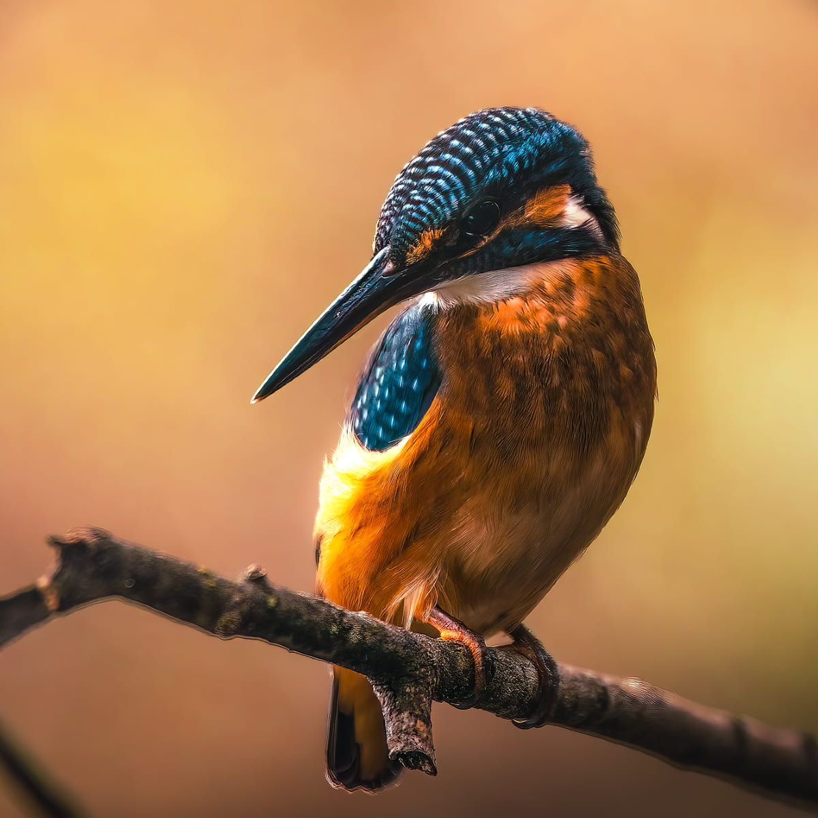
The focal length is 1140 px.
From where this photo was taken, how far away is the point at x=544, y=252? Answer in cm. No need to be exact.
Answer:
22 cm
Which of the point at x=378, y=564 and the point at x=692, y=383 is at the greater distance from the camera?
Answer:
the point at x=692, y=383
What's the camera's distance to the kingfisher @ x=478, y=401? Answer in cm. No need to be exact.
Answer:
22 cm
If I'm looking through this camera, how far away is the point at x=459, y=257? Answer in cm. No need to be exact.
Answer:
21 cm
